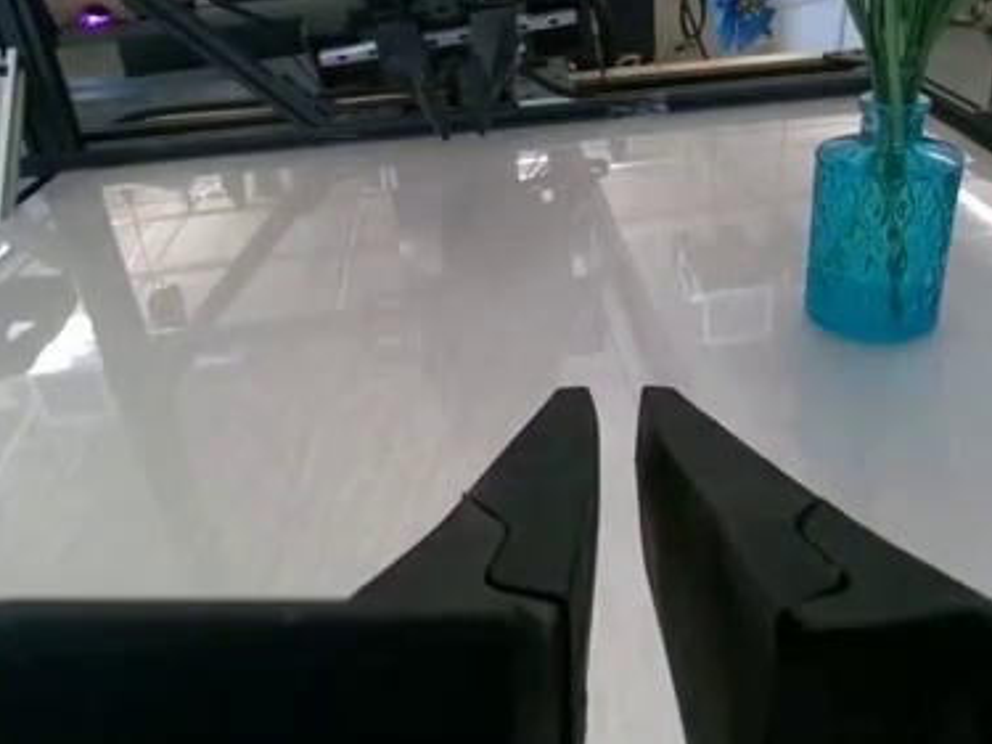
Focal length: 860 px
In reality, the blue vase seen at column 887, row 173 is 6.0 cm wide.
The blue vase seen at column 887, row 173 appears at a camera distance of 37.2 cm.
